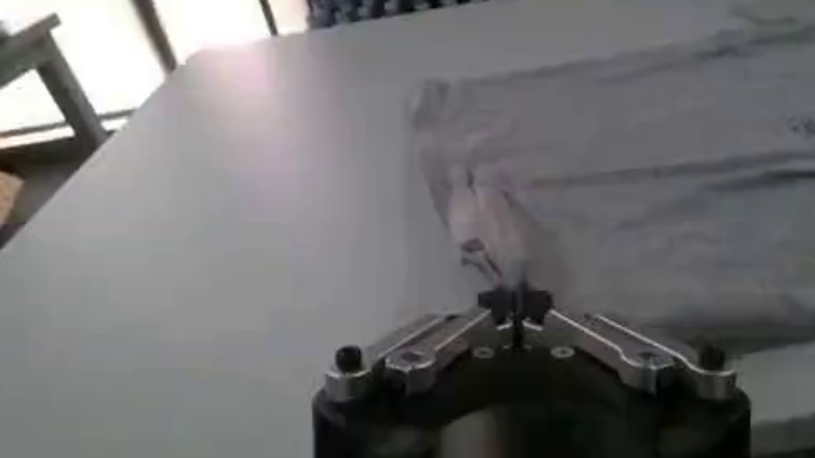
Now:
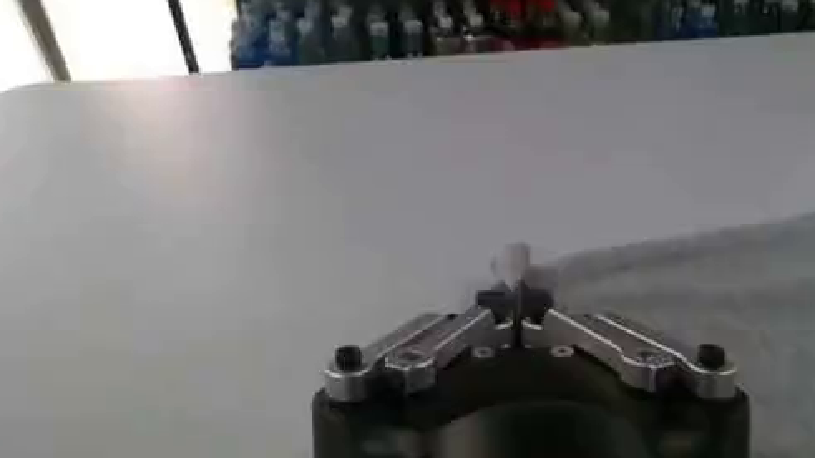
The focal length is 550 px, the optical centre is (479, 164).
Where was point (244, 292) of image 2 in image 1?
[338, 112]
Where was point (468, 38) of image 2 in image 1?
hidden
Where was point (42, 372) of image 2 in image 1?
[258, 141]
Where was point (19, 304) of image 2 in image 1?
[240, 125]
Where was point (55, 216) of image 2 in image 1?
[243, 97]
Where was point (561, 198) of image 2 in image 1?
[499, 66]
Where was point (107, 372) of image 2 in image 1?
[284, 139]
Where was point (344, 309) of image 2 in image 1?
[383, 113]
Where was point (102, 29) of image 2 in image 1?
[204, 37]
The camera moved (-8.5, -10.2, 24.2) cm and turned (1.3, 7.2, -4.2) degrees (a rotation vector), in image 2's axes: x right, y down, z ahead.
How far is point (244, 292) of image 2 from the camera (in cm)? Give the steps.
In image 1: (338, 112)
Lens distortion: small
Without the rotation = (338, 112) rotated by (-1.3, -7.2, 4.2) degrees = (266, 110)
Parallax in y = 110 - 292 = -182 px
Pixels from centre = 110 - 164 = -54 px
Depth = (focal length × move down - pixels from centre × move ahead) / parallax = (550 × (-10.2) - (-54) × 24.2) / (-182) = (-5610 - (-1306.8)) / (-182) = -4303.2 / (-182) = 23.6 cm
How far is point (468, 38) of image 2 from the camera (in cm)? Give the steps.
In image 1: hidden, so can't triangulate
Depth ≈ 120.9 cm
